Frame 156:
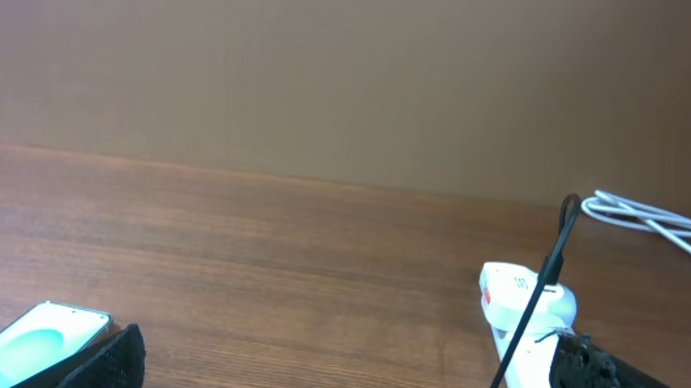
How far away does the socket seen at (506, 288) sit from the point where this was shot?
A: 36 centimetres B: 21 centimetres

A

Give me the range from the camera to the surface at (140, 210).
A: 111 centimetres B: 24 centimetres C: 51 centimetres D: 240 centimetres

C

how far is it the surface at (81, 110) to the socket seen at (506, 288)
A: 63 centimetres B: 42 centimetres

A

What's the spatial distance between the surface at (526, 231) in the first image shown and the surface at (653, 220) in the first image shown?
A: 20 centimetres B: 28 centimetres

A

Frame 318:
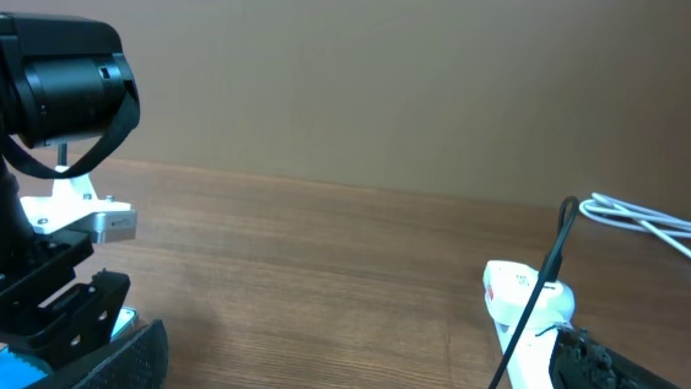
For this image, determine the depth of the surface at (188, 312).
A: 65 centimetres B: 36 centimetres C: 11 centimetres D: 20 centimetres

B

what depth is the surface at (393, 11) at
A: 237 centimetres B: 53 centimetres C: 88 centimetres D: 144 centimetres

B

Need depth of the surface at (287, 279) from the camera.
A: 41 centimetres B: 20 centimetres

A

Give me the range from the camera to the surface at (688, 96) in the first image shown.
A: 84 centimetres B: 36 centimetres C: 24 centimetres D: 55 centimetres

D

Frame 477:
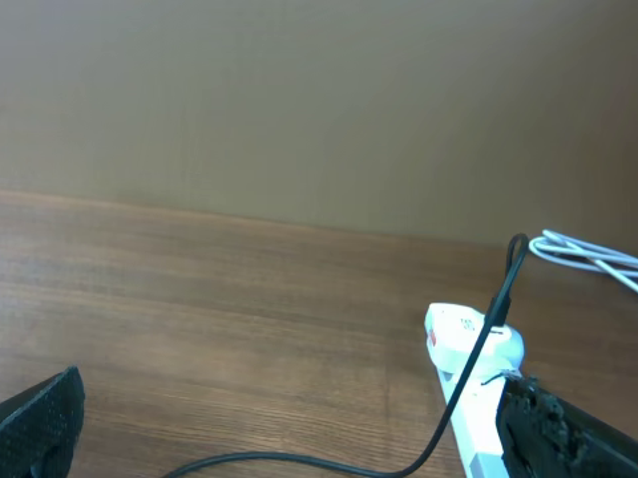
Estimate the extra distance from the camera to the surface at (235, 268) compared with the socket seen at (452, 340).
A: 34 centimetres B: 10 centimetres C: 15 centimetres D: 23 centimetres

C

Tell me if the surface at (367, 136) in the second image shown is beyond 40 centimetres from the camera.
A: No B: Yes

B

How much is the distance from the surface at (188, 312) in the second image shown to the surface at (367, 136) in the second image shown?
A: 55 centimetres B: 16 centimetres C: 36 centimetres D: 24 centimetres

C

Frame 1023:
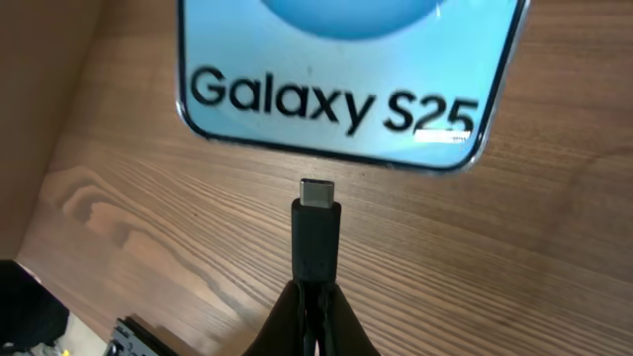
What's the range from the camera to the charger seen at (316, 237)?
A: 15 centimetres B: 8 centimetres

B

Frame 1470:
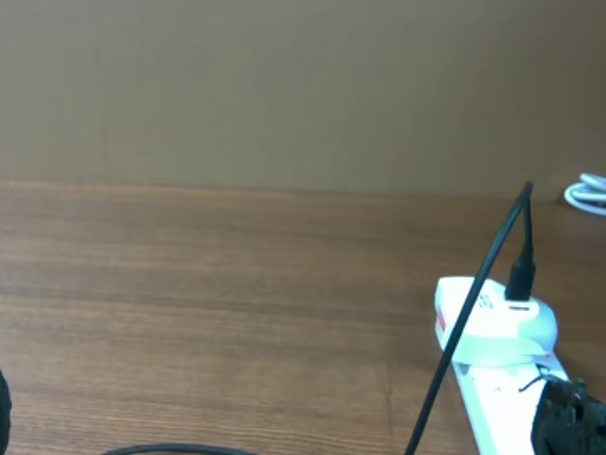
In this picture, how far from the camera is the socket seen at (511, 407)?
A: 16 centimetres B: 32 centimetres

B

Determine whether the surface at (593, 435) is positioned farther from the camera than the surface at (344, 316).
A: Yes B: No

B

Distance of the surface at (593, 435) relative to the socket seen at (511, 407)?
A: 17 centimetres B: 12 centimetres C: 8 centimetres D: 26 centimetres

D

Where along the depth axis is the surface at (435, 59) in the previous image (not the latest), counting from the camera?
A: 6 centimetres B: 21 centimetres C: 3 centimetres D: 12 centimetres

A

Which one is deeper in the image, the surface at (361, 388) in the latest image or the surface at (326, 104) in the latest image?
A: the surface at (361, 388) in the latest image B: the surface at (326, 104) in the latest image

B

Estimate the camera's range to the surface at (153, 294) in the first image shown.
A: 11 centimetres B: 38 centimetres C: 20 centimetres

B

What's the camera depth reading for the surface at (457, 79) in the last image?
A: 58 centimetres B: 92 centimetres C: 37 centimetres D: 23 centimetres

A

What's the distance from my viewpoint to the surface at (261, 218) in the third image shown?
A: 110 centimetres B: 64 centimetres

B

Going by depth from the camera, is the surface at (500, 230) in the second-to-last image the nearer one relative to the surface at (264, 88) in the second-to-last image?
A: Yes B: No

B

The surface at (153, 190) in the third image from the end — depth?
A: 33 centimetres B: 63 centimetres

B

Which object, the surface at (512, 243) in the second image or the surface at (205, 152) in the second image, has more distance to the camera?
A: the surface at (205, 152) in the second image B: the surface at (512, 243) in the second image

A

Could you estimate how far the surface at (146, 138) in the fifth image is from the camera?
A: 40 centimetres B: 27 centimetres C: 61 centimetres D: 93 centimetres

C

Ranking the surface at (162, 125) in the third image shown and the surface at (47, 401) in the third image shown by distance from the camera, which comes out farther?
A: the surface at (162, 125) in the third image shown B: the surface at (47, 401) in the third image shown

A

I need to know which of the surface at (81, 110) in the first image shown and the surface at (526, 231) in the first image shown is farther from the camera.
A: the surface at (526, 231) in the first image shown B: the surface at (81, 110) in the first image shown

B

